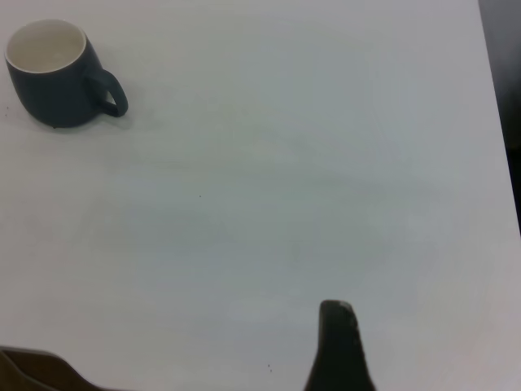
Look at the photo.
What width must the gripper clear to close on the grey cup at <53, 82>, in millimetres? 96 millimetres
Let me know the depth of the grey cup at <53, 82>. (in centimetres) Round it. 50 centimetres
